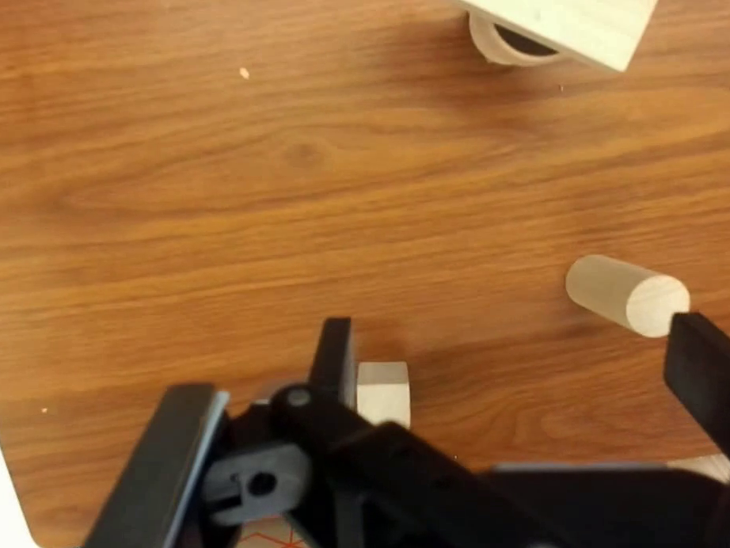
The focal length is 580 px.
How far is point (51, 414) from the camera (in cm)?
35.0
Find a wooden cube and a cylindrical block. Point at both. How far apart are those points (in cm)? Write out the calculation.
Wooden cube: pixel (383, 397), depth ~ 31.5 cm
Cylindrical block: pixel (612, 290), depth ~ 29.4 cm
Offset in the image plane ~ 13.1 cm
Depth offset = 31.5 - 29.4 = 2.1 cm
Straight-line distance = sqrt(offset in the image plane**2 + depth offset**2) = sqrt(13.1**2 + 2.1**2) = 13.3 cm
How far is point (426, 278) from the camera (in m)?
0.338
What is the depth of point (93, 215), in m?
0.321
